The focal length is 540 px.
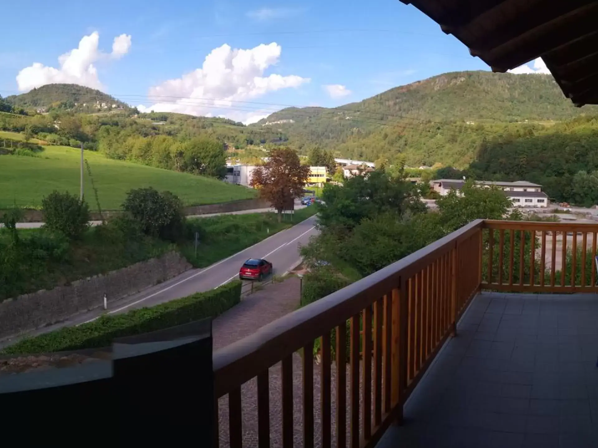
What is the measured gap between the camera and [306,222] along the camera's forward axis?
50776 mm

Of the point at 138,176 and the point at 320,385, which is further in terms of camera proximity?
the point at 138,176

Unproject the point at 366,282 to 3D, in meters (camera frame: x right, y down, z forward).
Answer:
(0.26, 0.23, 2.09)

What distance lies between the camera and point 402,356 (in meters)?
2.63

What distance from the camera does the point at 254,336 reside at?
52.9 inches

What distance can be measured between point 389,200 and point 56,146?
50.1 m

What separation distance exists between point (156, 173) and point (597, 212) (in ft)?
139

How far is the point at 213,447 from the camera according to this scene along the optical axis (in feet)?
3.36

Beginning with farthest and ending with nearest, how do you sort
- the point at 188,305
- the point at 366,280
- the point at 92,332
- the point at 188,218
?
1. the point at 188,218
2. the point at 188,305
3. the point at 92,332
4. the point at 366,280

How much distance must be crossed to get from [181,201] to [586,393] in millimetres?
33256

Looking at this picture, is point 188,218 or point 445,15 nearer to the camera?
point 445,15

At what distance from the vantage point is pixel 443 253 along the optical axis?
11.7ft

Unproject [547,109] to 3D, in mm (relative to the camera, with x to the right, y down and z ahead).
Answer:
(36681, -16990, 79060)

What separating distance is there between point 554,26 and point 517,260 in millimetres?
9656

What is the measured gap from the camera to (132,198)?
31.6m

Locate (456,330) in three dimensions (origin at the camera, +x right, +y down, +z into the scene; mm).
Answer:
(1224, 833, 4186)

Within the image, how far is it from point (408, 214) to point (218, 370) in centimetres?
2809

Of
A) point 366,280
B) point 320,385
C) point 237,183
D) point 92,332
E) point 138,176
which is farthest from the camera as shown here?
point 237,183

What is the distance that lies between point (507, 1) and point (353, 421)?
1.95 m

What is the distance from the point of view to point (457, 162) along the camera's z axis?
6512 cm

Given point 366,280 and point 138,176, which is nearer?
point 366,280

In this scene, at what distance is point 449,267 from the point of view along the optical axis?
381 centimetres

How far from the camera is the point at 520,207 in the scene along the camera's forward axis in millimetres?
31492
